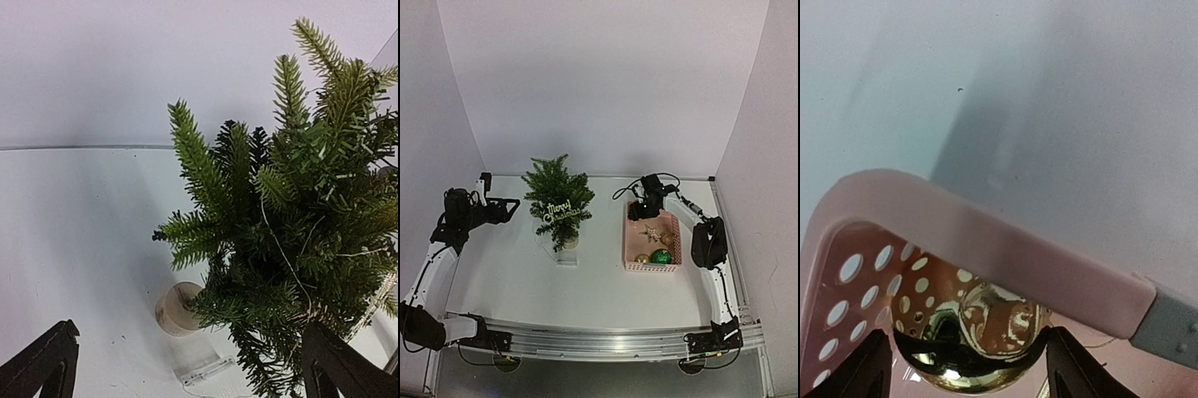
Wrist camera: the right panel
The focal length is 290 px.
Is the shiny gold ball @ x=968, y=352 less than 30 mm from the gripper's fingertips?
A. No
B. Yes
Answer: B.
